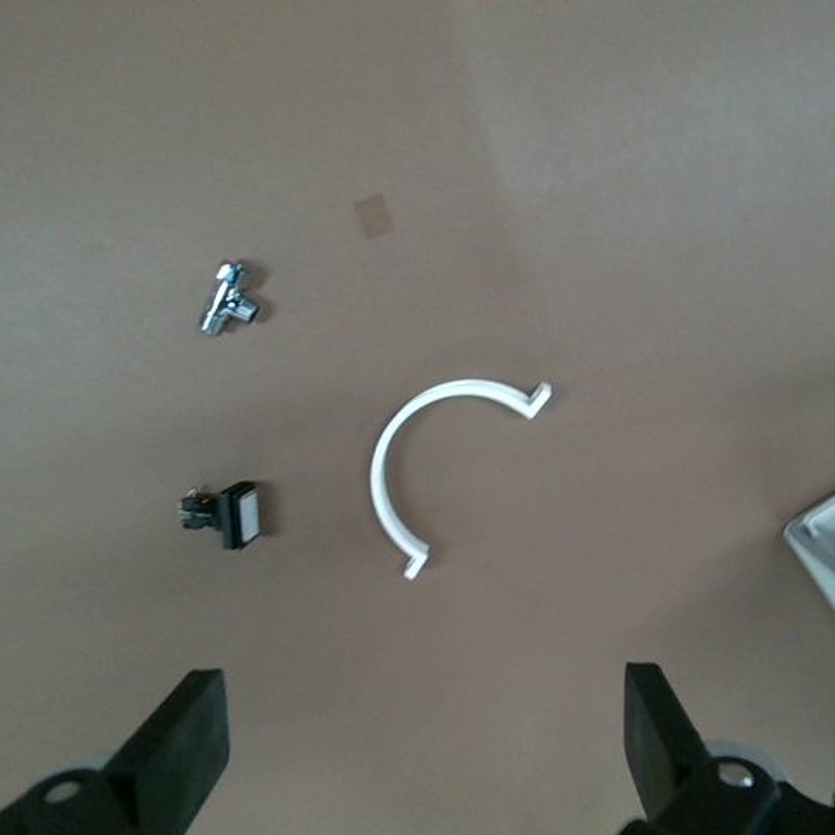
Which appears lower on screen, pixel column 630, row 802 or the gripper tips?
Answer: pixel column 630, row 802
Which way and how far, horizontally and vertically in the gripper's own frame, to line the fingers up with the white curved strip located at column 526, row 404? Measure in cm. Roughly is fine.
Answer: 5 right / 5 up
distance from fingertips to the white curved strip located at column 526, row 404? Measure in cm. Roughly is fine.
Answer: 39
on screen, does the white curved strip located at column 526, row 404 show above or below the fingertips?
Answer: above
